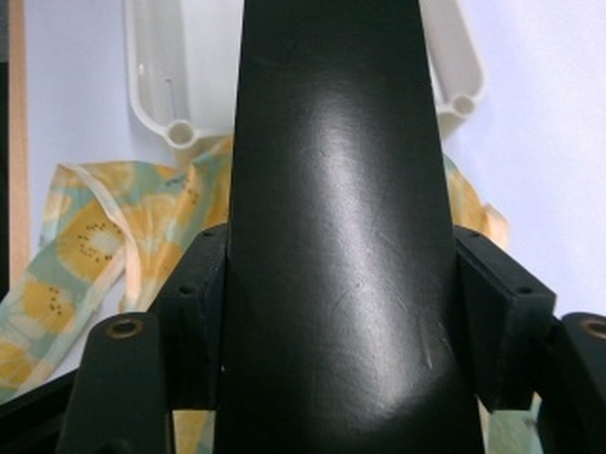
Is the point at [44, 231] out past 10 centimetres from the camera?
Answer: Yes.
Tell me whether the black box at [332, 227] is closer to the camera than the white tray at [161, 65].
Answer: Yes.
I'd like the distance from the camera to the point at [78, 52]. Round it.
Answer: Roughly 25 centimetres.
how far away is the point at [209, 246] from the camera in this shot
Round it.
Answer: Roughly 9 centimetres.
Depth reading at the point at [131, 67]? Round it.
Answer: Roughly 22 centimetres.
